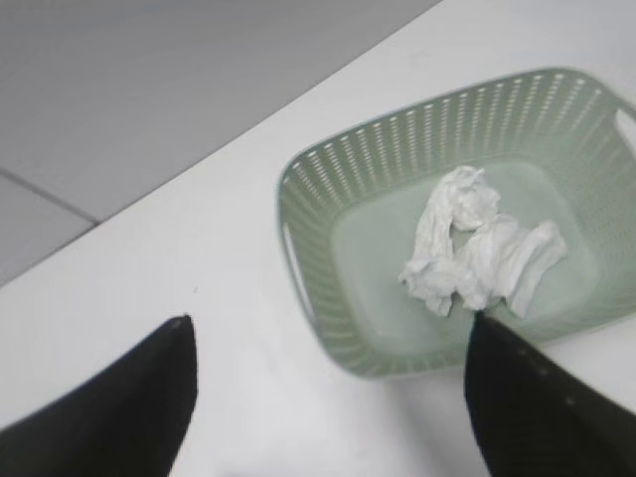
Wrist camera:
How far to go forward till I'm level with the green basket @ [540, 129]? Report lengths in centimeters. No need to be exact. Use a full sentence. In the gripper's forward direction, the gap from the tips to the green basket @ [540, 129] measures 24 centimeters.
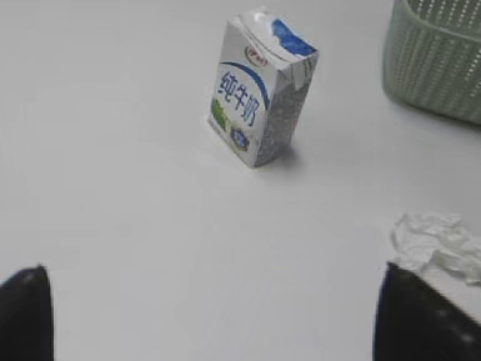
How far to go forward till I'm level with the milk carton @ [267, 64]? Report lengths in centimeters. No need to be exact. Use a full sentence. In the gripper's forward direction, the gap from the tips to the milk carton @ [267, 64] measures 30 centimeters.
